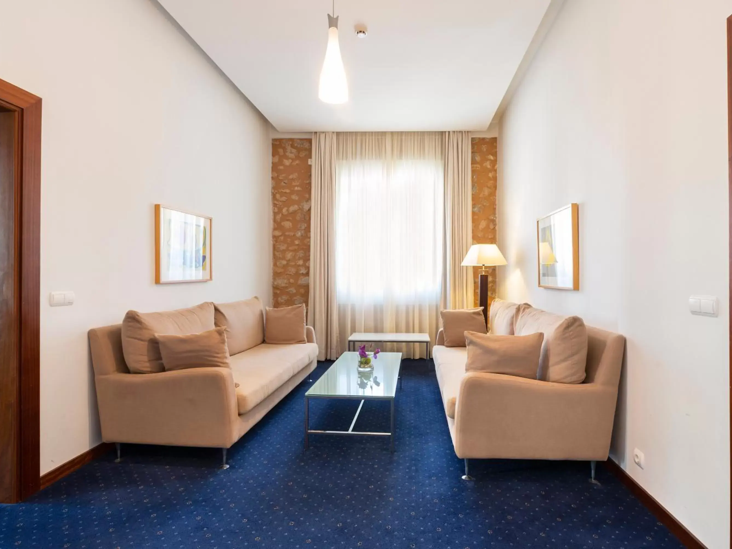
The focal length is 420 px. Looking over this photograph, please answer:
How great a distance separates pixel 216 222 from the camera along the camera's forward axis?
4.23 m

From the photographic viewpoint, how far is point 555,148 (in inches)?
130

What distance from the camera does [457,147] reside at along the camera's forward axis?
5360 mm

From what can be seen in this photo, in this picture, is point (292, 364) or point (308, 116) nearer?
point (292, 364)

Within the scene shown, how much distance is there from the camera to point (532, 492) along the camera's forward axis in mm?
2180

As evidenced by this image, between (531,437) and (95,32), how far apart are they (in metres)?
3.50

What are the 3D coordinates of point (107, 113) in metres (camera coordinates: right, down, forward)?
(-1.64, -1.02, 2.73)

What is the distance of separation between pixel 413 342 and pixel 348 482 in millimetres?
3098

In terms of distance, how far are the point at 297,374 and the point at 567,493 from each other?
7.91 feet

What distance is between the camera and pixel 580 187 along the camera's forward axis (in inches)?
110

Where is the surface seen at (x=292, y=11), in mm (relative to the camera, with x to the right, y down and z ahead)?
(-512, -1837, 2953)

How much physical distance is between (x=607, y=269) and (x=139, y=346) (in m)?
2.84

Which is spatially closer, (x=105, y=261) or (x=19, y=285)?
(x=19, y=285)

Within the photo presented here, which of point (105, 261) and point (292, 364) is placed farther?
point (292, 364)

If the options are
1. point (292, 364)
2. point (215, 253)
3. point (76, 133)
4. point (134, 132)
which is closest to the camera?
point (76, 133)

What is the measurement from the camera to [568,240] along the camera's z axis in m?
2.94

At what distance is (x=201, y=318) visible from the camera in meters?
3.47

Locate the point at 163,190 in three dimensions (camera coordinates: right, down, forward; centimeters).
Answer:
(-157, -66, 334)

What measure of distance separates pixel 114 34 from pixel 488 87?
3129 mm

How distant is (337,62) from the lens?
7.36 feet

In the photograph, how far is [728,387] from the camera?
1.49 m

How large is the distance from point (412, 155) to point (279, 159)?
178 cm

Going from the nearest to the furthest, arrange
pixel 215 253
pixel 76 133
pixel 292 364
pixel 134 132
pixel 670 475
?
1. pixel 670 475
2. pixel 76 133
3. pixel 134 132
4. pixel 292 364
5. pixel 215 253
